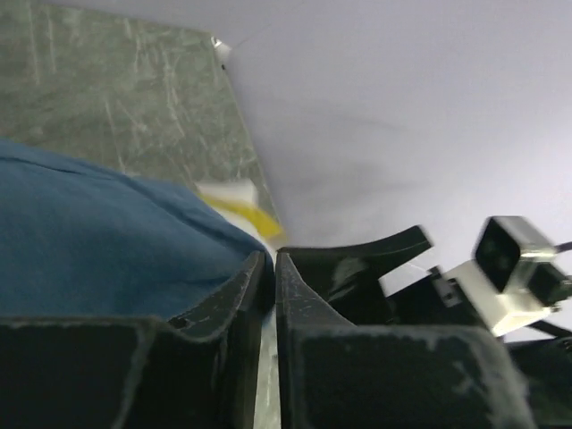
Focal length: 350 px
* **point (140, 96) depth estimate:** 17 inches
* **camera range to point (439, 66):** 19 inches
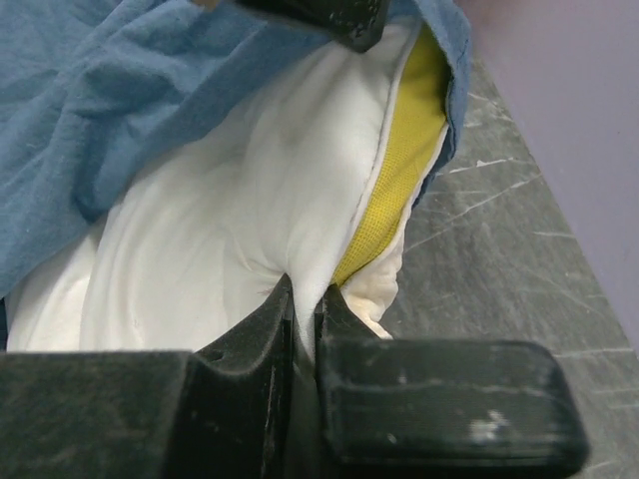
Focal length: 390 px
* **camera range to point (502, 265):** 18 inches
